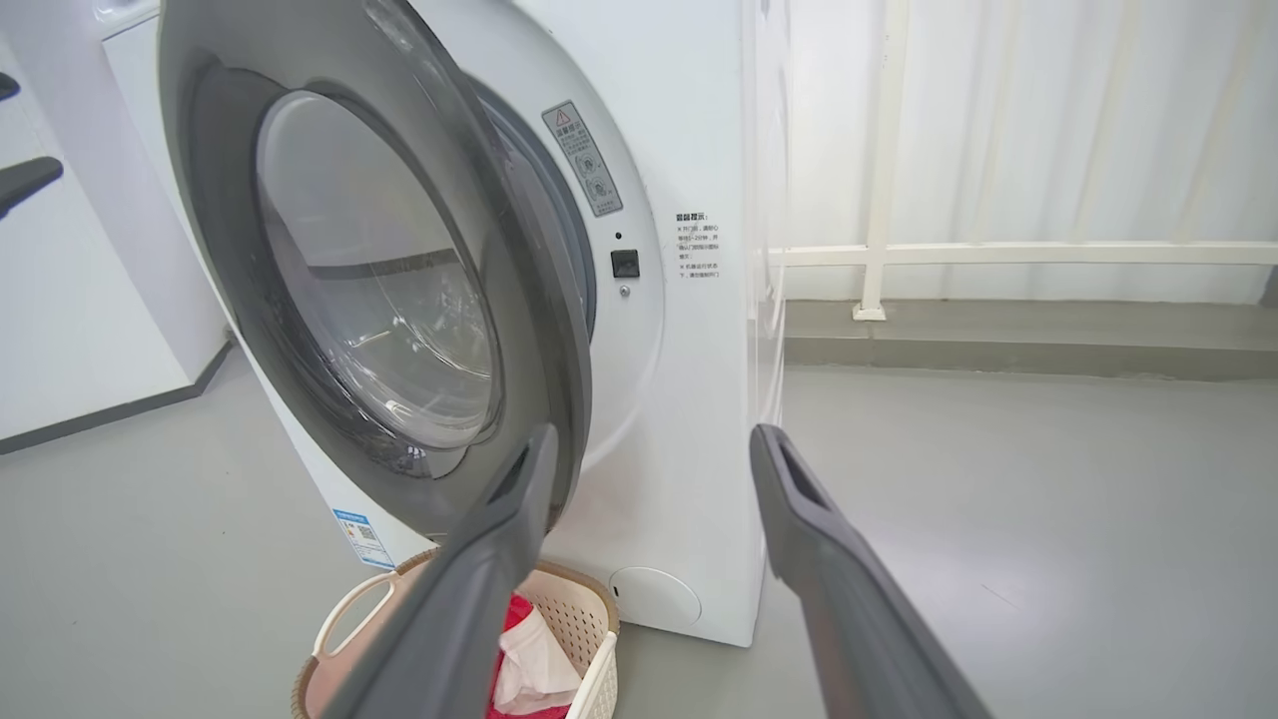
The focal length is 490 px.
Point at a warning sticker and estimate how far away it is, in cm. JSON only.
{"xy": [561, 118], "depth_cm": 35.8}
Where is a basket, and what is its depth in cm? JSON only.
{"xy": [570, 597], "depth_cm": 52.0}
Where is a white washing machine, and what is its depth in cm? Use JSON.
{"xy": [481, 186], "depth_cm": 24.9}
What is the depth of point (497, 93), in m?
0.36
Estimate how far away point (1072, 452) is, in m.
0.82
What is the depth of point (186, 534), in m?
0.90
